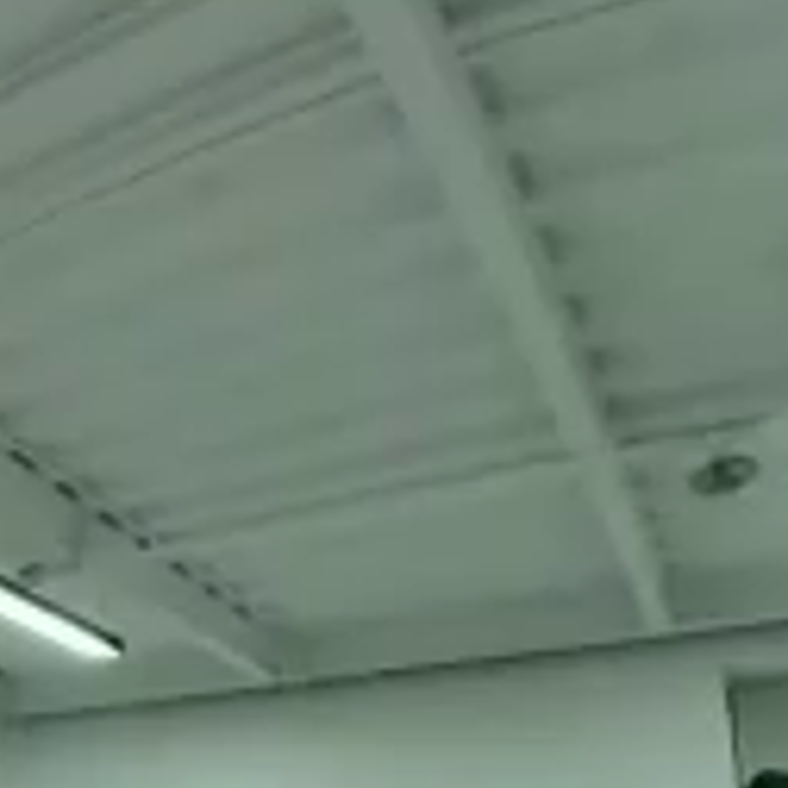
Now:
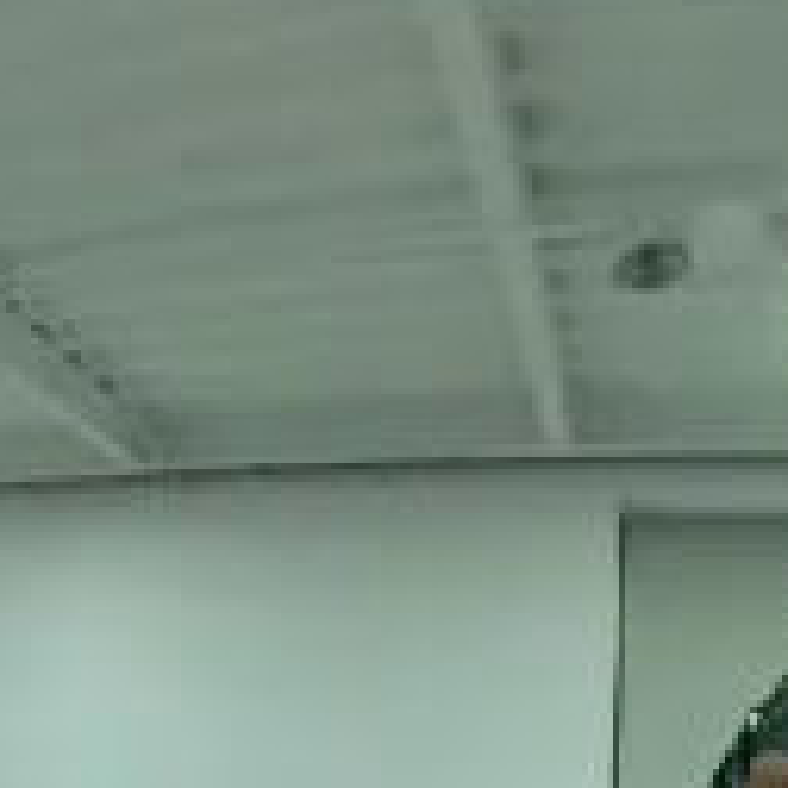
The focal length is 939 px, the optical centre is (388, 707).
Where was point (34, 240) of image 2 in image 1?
[170, 495]
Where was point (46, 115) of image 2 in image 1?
[177, 394]
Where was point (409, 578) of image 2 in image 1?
[533, 763]
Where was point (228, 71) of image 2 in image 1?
[332, 347]
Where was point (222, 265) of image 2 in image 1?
[338, 502]
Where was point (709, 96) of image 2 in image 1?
[754, 317]
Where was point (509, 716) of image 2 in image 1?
out of view
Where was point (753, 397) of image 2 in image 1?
out of view
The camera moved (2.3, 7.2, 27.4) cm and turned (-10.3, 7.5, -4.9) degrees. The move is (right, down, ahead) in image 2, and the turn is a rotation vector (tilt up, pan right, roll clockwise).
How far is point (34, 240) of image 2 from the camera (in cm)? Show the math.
Same point in image 1: (170, 495)
Lens distortion: too large to triangulate
Estimated depth ≈ 280.0 cm
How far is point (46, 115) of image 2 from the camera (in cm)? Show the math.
Same point in image 1: (177, 394)
Lens distortion: too large to triangulate
Estimated depth ≈ 220.1 cm
